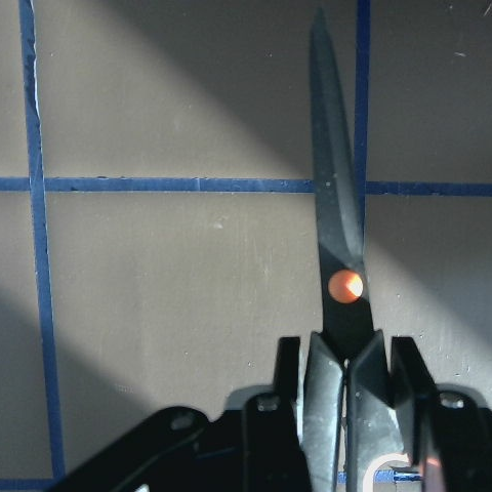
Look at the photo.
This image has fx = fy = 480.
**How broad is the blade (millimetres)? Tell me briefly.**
The blade: about 12 millimeters.

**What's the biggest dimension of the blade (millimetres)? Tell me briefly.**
Estimated 98 millimeters.

